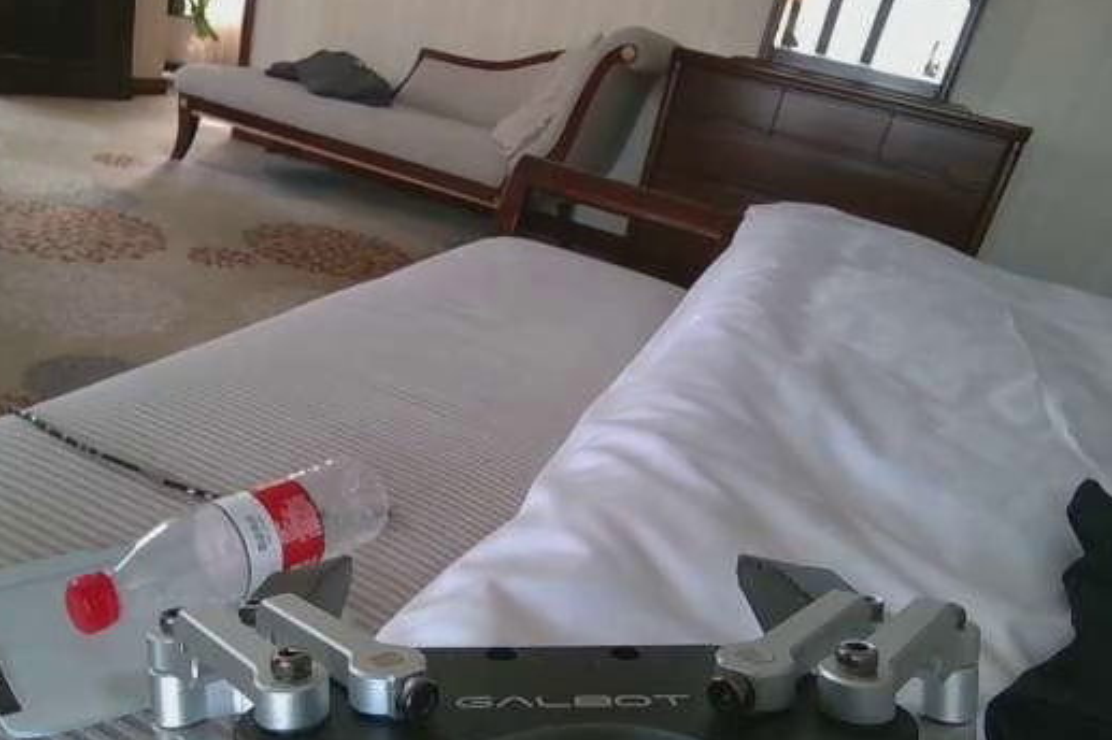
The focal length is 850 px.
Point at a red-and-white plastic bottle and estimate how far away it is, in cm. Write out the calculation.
Pixel: (218, 551)
Endpoints: (67, 614), (381, 489)
Apparent size = √((381 − 67)² + (614 − 489)²) = 338 px
Real size ≈ 21.7 cm
Depth = focal length × real size / apparent size = 850 × 21.7 / 338 = 54.6 cm
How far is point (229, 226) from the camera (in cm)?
280.6
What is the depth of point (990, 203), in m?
2.705
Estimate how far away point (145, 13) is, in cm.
439.7
